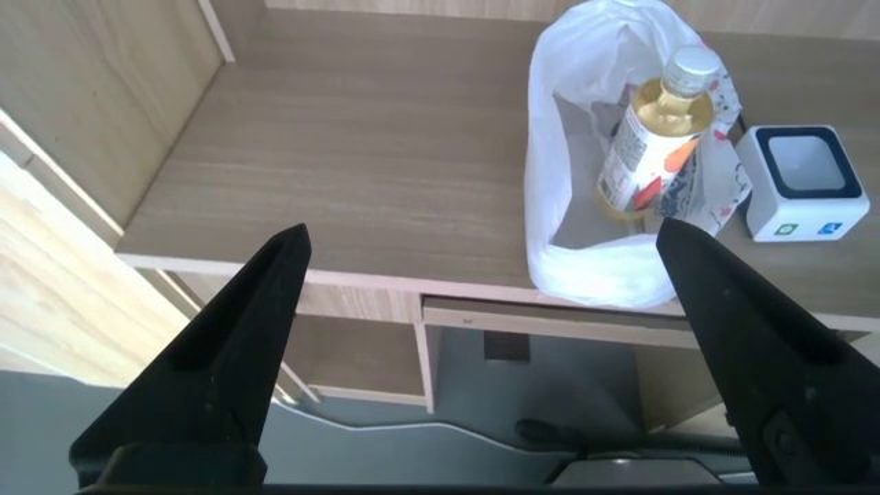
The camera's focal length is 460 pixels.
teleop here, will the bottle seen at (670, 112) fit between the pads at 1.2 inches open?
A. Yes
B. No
B
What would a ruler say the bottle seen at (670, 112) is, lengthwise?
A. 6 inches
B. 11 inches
A
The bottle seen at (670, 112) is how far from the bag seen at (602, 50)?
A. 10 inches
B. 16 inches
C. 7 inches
C
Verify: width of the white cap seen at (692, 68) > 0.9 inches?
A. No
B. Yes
B
